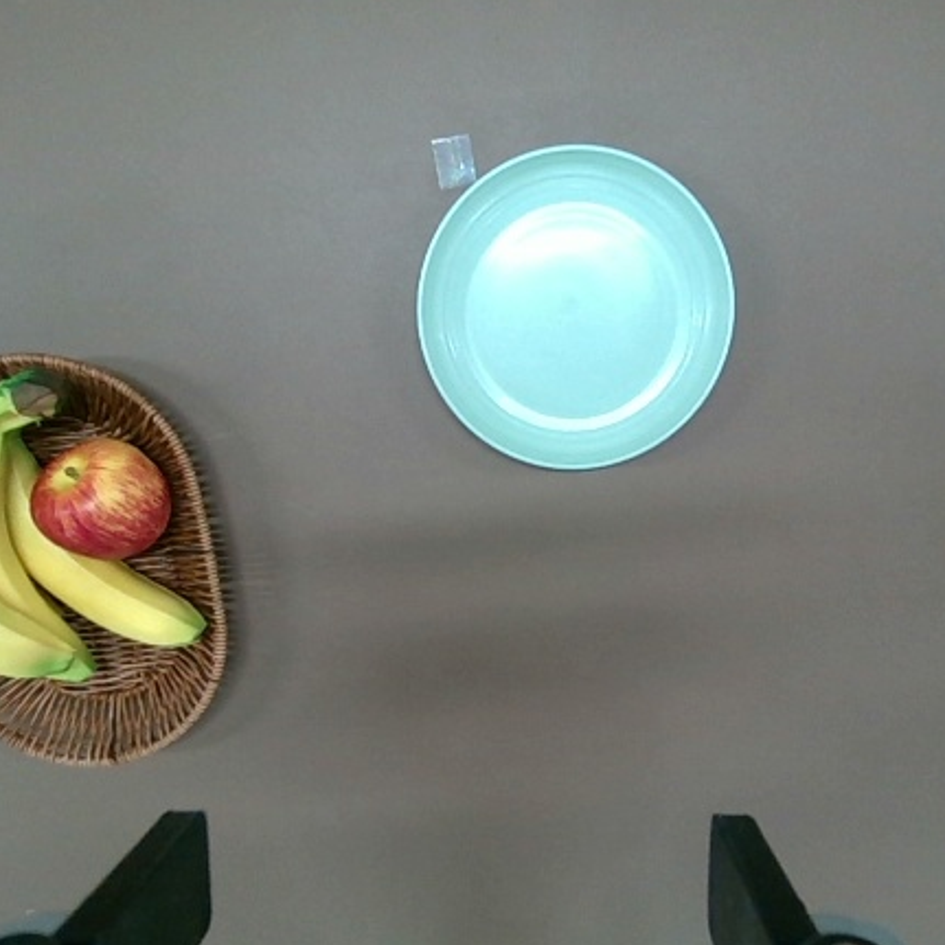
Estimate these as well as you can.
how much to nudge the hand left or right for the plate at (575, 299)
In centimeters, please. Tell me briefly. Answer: 4.8 cm right.
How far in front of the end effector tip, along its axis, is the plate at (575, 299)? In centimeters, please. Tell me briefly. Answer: Approx. 39.7 cm.
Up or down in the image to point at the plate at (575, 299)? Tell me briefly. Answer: Camera frame says up.
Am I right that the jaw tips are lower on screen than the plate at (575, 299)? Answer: Yes.
